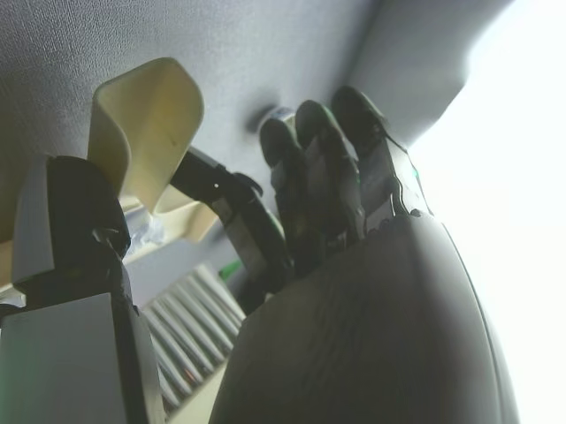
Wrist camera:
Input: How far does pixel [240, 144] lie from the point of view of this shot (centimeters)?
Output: 23.7 cm
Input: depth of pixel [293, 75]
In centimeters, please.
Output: 22.4 cm
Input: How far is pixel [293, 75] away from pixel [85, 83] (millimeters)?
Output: 150 mm
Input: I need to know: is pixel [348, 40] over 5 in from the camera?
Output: Yes
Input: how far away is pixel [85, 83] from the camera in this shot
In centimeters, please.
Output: 11.1 cm
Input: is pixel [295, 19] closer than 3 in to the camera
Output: No
